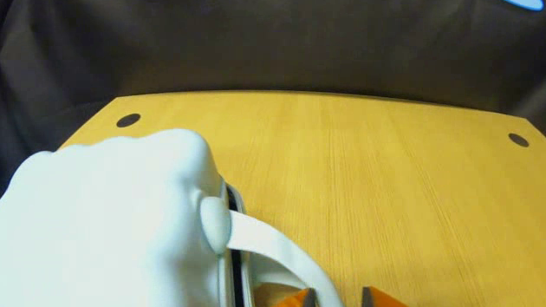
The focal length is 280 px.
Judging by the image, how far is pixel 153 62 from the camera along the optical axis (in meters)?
0.568

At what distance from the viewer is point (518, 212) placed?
0.820ft

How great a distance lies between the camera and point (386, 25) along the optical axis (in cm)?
47.3

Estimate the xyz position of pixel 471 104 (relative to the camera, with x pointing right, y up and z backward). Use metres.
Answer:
(0.487, 0.158, -0.558)

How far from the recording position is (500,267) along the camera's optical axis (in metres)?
0.188

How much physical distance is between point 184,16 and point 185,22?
1.4 centimetres

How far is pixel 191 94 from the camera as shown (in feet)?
1.840

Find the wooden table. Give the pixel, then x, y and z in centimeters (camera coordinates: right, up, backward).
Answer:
(409, 195), at (15.8, -5.4, -29.1)

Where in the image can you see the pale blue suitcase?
(97, 256)

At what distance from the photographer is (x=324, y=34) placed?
1.656 ft

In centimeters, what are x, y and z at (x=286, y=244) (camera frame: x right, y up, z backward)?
(0.6, -5.9, -15.2)

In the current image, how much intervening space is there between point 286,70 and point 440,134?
344 mm

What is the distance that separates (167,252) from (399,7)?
0.578 m

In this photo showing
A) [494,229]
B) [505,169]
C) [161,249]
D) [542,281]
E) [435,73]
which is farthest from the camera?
[435,73]

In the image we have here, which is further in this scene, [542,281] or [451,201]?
[451,201]

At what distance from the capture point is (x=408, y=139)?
1.309 ft

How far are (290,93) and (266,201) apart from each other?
0.336 metres

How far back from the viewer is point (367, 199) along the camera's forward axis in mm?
289

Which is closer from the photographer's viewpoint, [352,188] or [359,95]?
[352,188]
